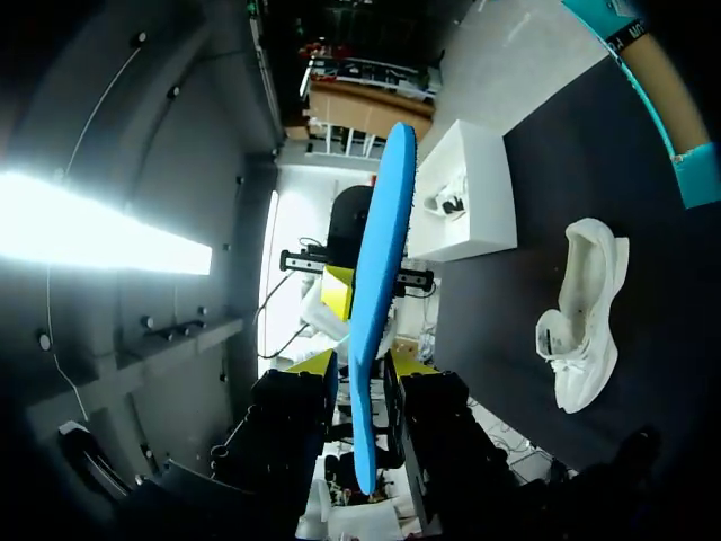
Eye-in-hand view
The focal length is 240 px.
The range from the camera to point (216, 348) is 3.85m.
The estimated distance from point (212, 259) to point (503, 429) is 4.63m.
Looking at point (381, 185) and point (190, 236), the camera sits closer to point (381, 185).
The range from the camera to point (217, 321) is 3.71m.
